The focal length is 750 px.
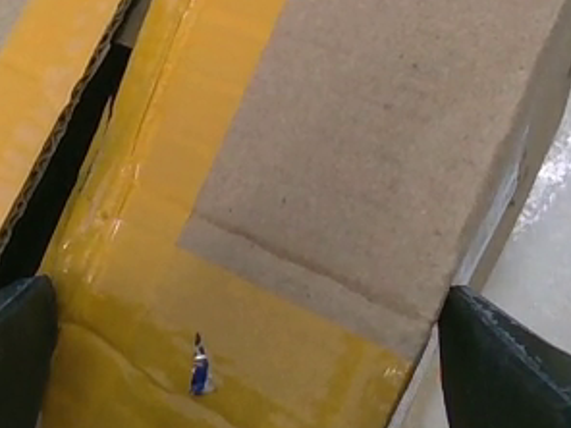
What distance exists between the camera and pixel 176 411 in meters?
0.129

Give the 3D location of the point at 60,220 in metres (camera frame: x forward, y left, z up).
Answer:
(0.144, 0.043, -0.001)

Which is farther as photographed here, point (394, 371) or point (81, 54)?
point (81, 54)

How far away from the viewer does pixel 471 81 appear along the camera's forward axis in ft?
0.409

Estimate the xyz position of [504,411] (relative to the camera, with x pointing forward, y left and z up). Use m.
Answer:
(0.106, -0.031, -0.028)

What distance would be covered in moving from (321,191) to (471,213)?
0.025m

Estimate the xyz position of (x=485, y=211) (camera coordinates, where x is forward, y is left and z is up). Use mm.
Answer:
(125, -33, 1)

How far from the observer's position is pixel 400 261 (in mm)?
123

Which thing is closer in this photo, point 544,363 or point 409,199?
point 544,363

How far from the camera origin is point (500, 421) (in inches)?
4.26

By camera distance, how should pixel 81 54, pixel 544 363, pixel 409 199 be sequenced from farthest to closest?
pixel 81 54
pixel 409 199
pixel 544 363

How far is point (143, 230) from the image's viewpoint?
0.137 m

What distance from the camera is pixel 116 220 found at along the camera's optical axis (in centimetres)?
13.8

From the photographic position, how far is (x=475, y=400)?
0.121m

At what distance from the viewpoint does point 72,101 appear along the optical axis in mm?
146

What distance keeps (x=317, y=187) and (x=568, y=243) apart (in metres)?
0.190

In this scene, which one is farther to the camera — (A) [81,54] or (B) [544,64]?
(A) [81,54]

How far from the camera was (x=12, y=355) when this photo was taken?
0.408 feet

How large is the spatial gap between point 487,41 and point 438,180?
2.5cm

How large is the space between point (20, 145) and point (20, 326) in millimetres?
38

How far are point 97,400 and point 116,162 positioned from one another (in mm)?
43

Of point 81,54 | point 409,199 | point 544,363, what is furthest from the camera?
point 81,54

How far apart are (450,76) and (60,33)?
7.7 cm
